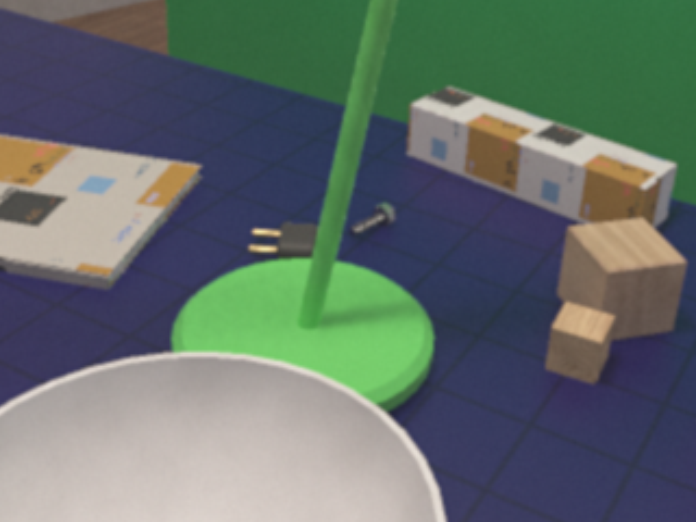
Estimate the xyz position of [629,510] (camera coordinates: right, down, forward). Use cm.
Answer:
(12.8, 11.2, 48.0)

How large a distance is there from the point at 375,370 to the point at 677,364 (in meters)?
0.171

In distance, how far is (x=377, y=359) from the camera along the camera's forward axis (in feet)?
1.765

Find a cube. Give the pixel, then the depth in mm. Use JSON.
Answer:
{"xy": [623, 275], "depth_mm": 563}

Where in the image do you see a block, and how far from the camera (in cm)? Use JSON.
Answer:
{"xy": [579, 342], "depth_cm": 54.7}

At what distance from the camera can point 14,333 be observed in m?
0.577

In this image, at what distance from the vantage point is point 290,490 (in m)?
0.455

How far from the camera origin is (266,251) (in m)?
0.642

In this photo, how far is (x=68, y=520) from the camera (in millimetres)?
442

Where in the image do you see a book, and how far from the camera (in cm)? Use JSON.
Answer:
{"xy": [1, 205], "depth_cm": 67.5}

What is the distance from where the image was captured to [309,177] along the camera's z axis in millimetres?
742

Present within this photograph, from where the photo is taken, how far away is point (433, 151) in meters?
0.759

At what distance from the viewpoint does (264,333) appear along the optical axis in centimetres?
55.4

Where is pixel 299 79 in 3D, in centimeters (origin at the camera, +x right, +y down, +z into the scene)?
(-5.5, -20.7, 118.6)
